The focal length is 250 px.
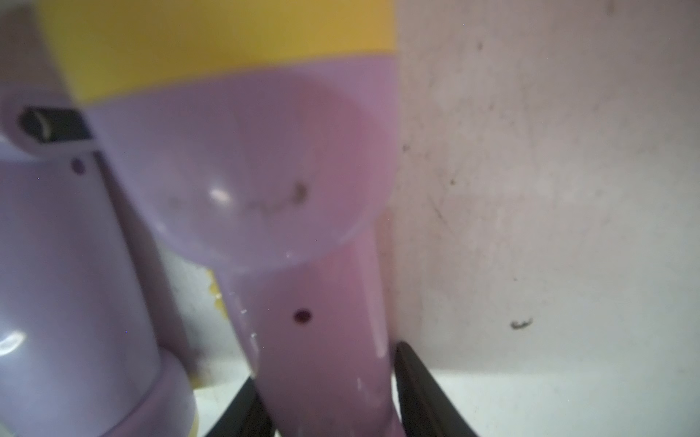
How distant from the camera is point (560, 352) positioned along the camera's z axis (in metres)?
0.090

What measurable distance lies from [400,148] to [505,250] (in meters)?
0.045

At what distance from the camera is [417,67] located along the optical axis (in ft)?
0.193

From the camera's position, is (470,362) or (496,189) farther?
(470,362)

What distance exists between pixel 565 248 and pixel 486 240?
0.078ft

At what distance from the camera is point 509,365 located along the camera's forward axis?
0.094 metres

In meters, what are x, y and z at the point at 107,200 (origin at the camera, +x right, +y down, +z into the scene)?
(-0.067, -0.005, 0.071)

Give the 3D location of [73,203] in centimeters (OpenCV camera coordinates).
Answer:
(-6.6, -0.4, 6.0)

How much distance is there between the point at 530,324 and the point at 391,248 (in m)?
0.057

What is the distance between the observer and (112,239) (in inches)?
2.79

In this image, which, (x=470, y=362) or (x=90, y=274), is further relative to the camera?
(x=470, y=362)

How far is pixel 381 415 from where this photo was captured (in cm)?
7.9

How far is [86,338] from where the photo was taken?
0.209ft

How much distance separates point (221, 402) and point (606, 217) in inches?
6.25

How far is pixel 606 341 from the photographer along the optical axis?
86 millimetres

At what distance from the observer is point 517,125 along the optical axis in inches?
2.44
